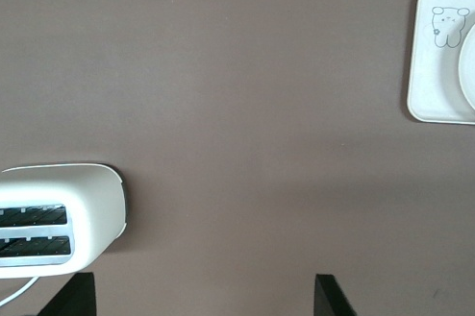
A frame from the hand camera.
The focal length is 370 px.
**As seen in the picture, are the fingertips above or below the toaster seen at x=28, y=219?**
below

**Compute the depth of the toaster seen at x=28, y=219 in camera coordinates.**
about 51.7 cm

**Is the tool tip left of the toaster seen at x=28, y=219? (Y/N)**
N

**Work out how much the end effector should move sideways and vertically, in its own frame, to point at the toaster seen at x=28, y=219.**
26.9 cm to the left; 5.8 cm down

